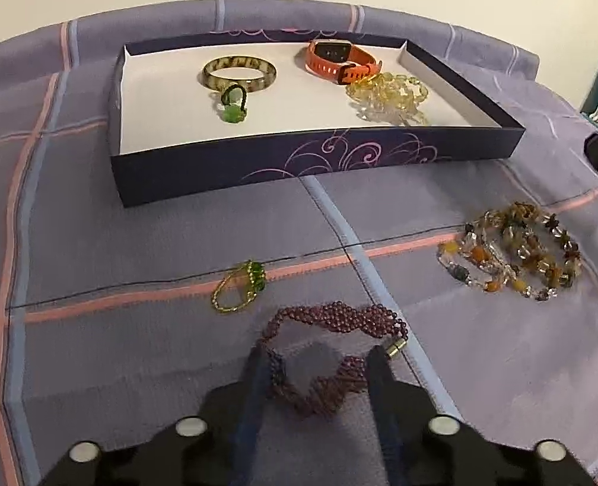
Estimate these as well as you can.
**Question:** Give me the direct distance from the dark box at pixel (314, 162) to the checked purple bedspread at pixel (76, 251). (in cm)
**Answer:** Just about 13.4 centimeters.

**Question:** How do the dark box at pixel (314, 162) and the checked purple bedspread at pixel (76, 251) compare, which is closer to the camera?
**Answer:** The closer one is the checked purple bedspread.

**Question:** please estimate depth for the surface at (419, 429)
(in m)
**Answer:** I'd estimate 0.073 meters.

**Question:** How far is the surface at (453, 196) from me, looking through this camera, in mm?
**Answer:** That's 218 millimeters.

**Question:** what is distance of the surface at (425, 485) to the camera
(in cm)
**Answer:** It's roughly 5.9 centimeters from the lens.

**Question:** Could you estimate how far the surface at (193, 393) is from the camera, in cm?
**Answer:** Approximately 11.8 centimeters.

